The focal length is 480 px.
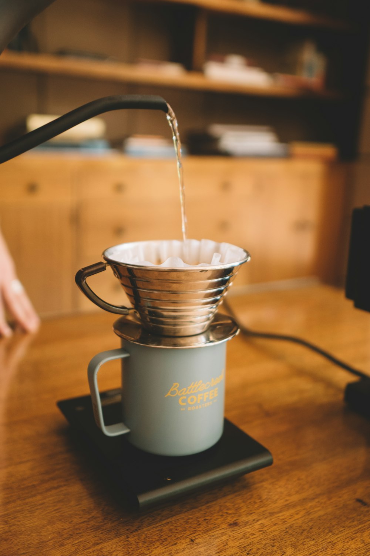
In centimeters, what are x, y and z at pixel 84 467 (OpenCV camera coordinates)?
(-10, 19, 47)

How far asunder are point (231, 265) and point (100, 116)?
2201 millimetres

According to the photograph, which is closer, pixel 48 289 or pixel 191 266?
pixel 191 266

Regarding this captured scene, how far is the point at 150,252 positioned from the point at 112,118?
2.15 m

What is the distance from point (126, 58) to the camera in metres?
2.47

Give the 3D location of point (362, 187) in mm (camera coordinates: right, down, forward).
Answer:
(1100, -560, 2963)

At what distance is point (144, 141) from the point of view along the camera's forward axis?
219cm

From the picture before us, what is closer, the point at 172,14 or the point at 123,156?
the point at 123,156

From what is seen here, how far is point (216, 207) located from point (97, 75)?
2.69 ft

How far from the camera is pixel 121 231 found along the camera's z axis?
2176 mm

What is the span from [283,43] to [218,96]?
542 mm

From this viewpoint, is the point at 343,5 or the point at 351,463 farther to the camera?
the point at 343,5

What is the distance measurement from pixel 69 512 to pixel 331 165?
104 inches

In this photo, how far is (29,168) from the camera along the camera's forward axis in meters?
1.89

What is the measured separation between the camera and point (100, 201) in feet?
6.83

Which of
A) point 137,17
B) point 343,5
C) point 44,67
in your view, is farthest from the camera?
point 343,5

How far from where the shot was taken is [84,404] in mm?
555

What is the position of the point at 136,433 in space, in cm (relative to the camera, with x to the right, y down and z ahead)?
(-5, 15, 46)

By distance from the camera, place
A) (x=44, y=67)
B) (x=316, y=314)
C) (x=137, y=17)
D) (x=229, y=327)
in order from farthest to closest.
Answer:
(x=137, y=17) → (x=44, y=67) → (x=316, y=314) → (x=229, y=327)

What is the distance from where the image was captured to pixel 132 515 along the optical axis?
412mm

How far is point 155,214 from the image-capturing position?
7.32 ft

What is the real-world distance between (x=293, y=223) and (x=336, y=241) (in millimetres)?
426

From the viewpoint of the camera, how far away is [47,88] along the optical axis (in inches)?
90.3
